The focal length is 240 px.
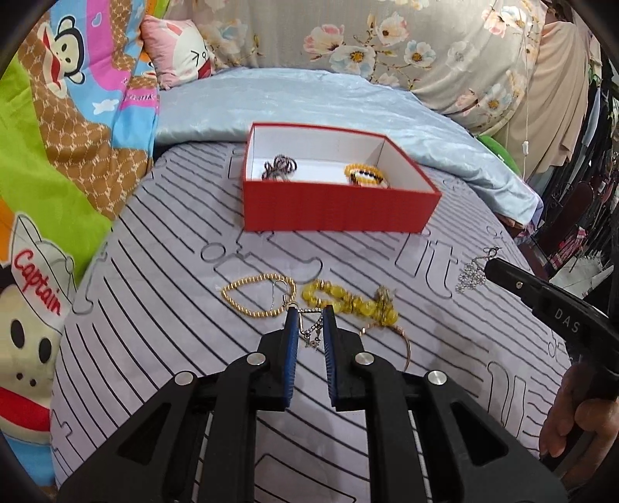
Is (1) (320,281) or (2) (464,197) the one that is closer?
(1) (320,281)

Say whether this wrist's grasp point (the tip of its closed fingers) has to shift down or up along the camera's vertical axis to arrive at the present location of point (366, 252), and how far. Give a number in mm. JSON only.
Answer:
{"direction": "up", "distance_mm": 33}

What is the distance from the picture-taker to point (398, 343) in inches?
7.51

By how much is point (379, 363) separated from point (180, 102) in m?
0.674

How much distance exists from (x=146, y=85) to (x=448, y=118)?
1.346m

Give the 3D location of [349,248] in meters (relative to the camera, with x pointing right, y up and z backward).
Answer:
(0.044, 0.003, -0.256)

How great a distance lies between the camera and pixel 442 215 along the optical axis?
0.335 metres

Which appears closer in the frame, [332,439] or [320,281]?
[332,439]

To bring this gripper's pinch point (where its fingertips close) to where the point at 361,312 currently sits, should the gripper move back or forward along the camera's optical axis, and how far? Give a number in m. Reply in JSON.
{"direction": "forward", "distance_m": 0.068}

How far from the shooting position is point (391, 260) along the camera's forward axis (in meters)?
0.254

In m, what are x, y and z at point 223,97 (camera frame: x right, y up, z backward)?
(-0.226, 0.401, -0.497)

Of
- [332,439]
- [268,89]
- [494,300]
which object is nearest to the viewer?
[332,439]

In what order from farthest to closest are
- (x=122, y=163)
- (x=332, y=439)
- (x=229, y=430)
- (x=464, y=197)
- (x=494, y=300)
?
(x=464, y=197)
(x=122, y=163)
(x=494, y=300)
(x=332, y=439)
(x=229, y=430)

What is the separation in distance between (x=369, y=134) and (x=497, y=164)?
67.5 centimetres

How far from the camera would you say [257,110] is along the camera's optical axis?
44.0cm

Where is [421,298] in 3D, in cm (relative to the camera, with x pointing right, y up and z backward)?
(11.7, -5.0, -22.6)

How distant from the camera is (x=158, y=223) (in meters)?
0.235

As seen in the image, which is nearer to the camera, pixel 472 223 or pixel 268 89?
pixel 472 223

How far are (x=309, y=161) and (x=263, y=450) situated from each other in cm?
38.9

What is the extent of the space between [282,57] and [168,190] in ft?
3.258

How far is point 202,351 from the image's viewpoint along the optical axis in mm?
160

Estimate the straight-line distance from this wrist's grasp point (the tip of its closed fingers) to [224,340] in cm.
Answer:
8.5

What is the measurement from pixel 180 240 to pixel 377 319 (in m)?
0.211

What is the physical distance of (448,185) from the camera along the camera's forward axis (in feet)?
1.383

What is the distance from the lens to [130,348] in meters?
0.142

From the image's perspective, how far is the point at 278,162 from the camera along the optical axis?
0.335 m

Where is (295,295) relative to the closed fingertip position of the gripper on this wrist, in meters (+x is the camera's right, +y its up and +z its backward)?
(-0.012, -0.004, -0.078)
